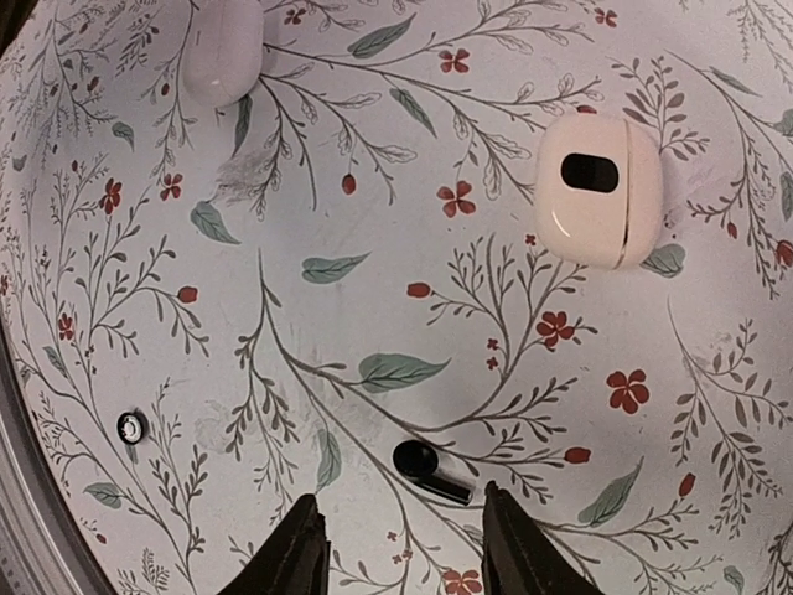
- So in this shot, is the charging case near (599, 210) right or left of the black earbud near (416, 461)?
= right
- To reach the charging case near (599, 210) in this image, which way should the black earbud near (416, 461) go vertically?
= up
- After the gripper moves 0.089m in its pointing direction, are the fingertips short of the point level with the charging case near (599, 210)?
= no
